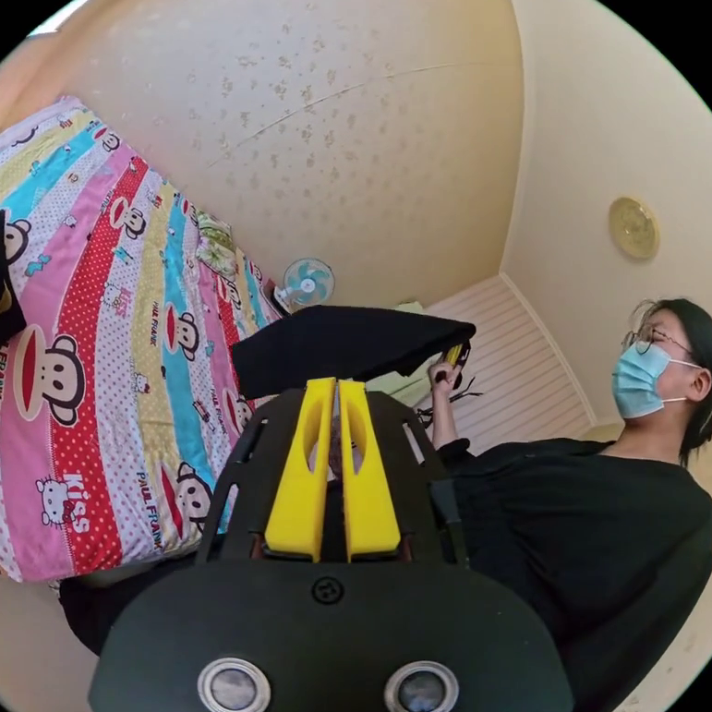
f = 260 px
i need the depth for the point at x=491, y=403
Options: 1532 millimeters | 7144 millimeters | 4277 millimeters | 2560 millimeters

2560 millimeters

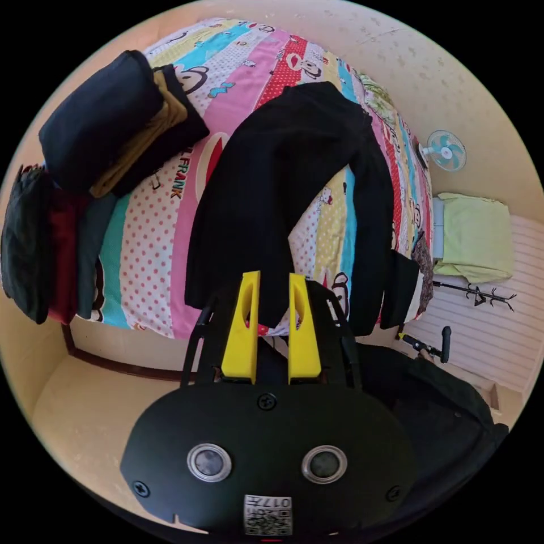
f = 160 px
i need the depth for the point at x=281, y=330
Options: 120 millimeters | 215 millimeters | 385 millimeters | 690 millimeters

385 millimeters

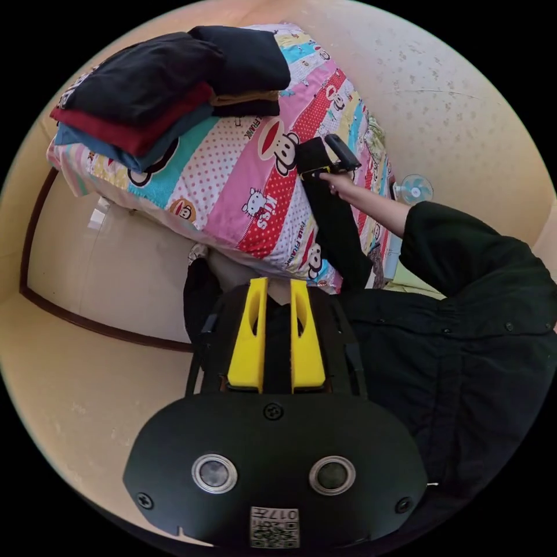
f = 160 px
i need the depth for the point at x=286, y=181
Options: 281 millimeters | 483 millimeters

483 millimeters

